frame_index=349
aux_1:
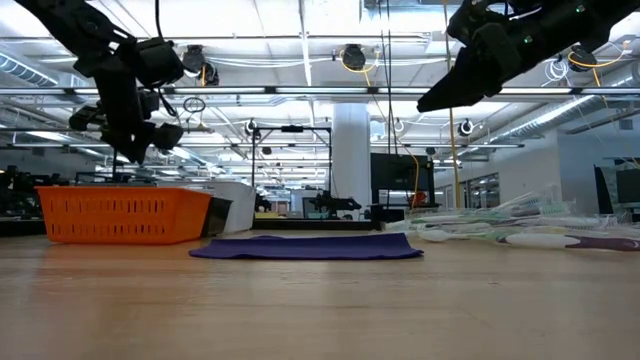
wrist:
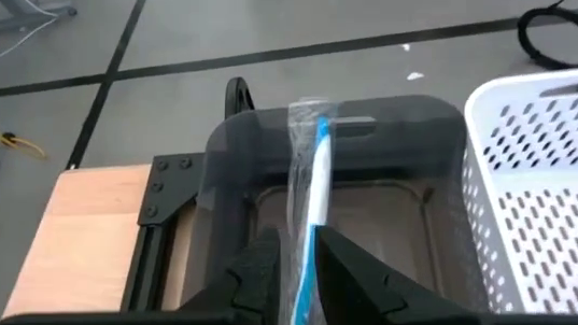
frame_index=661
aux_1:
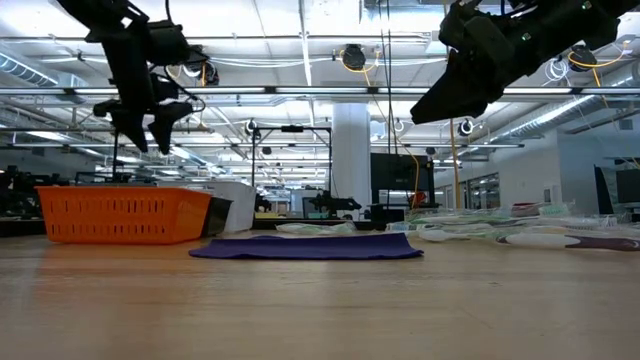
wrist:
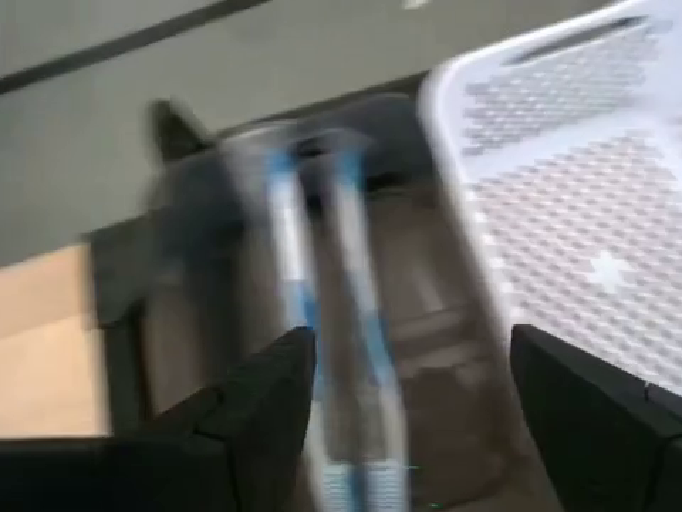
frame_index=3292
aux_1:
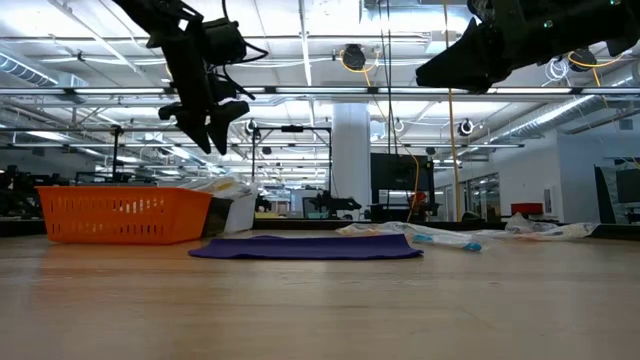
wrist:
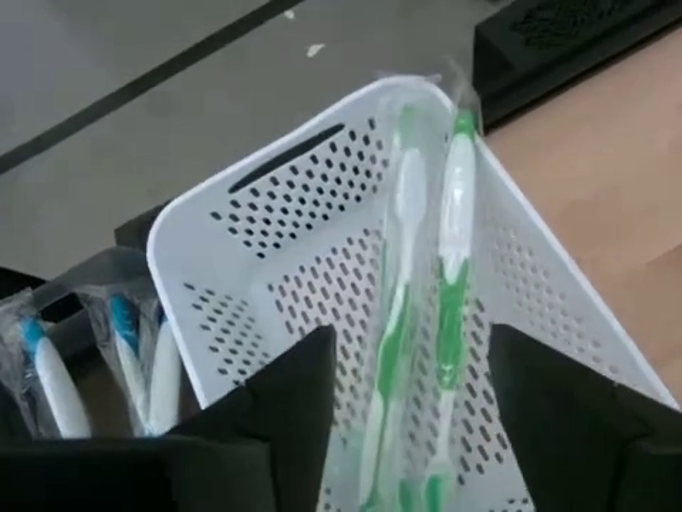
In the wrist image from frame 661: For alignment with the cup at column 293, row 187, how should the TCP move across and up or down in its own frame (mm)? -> left by 44; up by 15
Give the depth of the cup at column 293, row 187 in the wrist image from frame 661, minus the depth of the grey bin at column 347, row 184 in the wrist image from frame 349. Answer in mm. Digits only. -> -46
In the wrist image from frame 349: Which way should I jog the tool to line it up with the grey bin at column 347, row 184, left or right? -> right
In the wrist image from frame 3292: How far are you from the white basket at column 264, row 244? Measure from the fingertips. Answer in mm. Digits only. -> 172
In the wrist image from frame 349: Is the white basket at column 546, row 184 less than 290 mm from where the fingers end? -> yes
